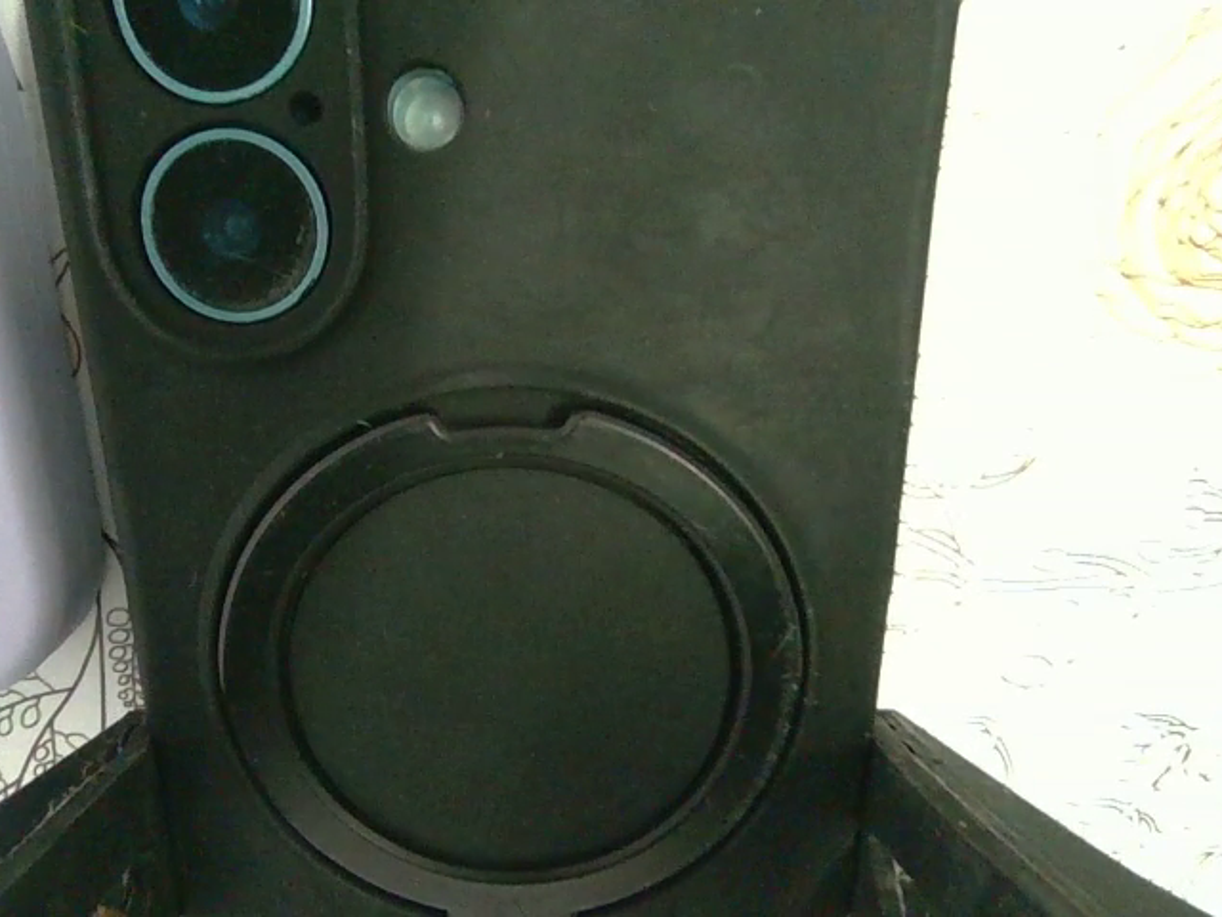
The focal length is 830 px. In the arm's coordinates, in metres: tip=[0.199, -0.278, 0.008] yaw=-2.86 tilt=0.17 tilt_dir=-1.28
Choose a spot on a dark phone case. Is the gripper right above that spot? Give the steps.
Dark phone case: pixel (535, 463)
Spot straight below the gripper: (517, 755)
Gap right in the picture: about 0.002 m
Gap up in the picture: about 0.038 m
Picture right, in the arm's axes = (cos(yaw), sin(yaw)) = (cos(-2.86), sin(-2.86)) = (-0.961, -0.278)
Picture up, in the arm's axes = (-sin(yaw), cos(yaw)) = (0.278, -0.961)
Move = gap right * picture right + gap up * picture up = 0.002 * (-0.961, -0.278) + 0.038 * (0.278, -0.961) = (0.009, -0.037) m
New position = tip + move = (0.199, -0.278) + (0.009, -0.037) = (0.208, -0.315) m
Length of the move = sqrt(0.009^2 + (-0.037)^2) = 0.038 m
Lined up (within 0.02 m)? 0.038 >= 0.02, so no
